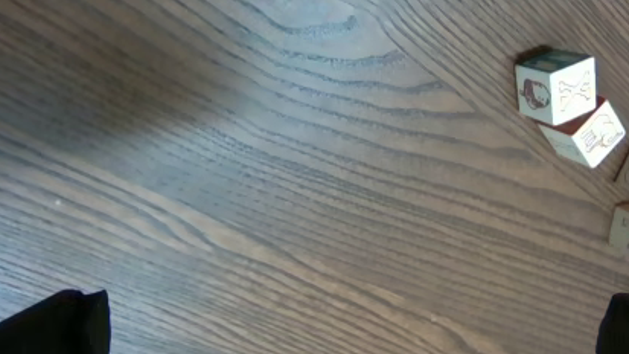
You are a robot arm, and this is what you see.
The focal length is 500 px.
Ranking the spot at (616, 25) and the spot at (34, 156) by depth, the farther comes out as the spot at (616, 25).
From the spot at (242, 86) to the spot at (34, 156) it is 9.5 centimetres.
The camera is separated from the spot at (466, 154) by 28.7 centimetres.
The z-distance from the camera to the spot at (605, 20) is 28.4 centimetres.
In the comparison between the spot at (78, 251) and the spot at (585, 17), the closer to the camera is the spot at (78, 251).
The depth of the spot at (242, 86) is 23.2 centimetres.
